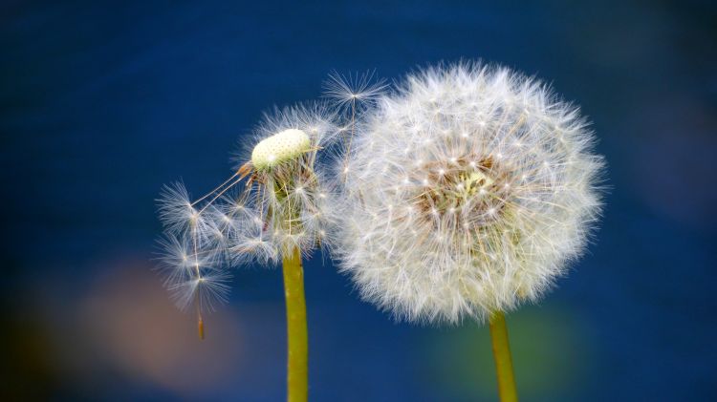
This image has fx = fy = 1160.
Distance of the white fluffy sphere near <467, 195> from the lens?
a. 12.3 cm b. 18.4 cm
b
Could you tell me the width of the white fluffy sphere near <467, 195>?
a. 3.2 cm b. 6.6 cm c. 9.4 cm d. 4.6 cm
d
